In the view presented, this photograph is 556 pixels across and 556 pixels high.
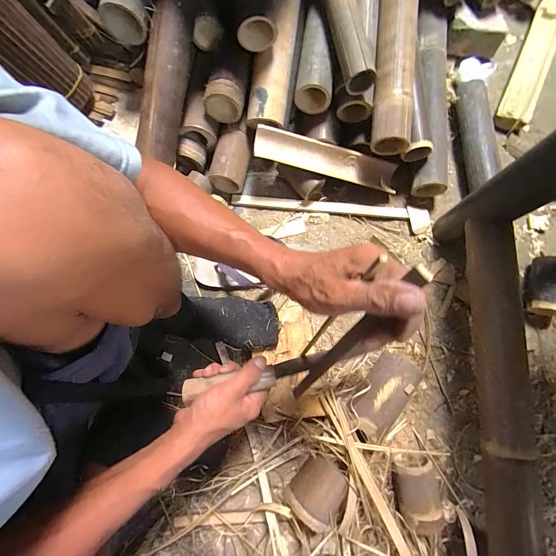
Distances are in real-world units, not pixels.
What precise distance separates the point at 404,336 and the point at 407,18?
591mm

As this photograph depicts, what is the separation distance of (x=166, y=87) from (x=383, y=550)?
0.833 metres

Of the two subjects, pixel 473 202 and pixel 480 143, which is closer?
pixel 473 202

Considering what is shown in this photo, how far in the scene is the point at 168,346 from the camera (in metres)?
0.560

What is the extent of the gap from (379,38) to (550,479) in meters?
0.837

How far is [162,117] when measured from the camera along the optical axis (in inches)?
19.58

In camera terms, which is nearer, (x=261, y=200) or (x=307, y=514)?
(x=307, y=514)

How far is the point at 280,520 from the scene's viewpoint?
1.647 ft

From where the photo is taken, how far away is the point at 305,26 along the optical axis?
0.551 m

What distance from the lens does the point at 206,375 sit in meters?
0.391

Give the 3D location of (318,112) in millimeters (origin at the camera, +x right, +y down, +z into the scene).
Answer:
(79, -322, 563)

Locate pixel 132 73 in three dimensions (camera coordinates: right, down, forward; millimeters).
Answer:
(-292, -412, 583)

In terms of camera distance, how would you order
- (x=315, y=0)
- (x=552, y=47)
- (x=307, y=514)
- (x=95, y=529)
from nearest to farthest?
(x=95, y=529)
(x=307, y=514)
(x=315, y=0)
(x=552, y=47)

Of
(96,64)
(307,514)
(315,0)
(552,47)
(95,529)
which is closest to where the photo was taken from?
(95,529)

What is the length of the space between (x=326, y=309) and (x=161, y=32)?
53.0cm

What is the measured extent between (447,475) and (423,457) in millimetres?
56

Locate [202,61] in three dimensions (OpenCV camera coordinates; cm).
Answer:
(-16.2, -46.5, 62.2)

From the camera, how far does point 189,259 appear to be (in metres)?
0.590

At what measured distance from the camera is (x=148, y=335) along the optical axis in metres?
0.554

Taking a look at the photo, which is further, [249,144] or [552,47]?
[552,47]

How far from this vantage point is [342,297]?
0.748 feet

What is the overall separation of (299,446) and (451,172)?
636mm

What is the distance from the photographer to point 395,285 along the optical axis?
0.684ft
